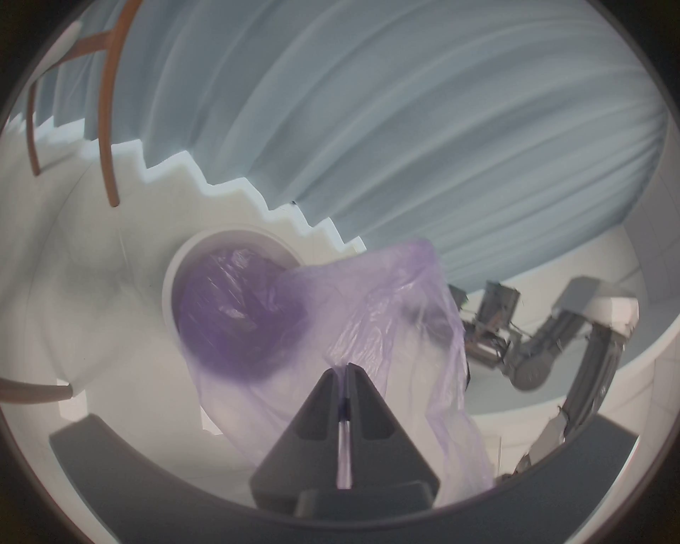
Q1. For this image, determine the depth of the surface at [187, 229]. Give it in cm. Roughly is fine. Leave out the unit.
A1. 38

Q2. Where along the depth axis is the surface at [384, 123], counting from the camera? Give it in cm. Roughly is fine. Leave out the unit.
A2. 40

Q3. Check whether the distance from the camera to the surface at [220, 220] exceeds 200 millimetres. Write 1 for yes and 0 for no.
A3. 1

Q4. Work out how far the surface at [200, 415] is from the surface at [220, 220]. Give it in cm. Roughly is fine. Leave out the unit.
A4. 48

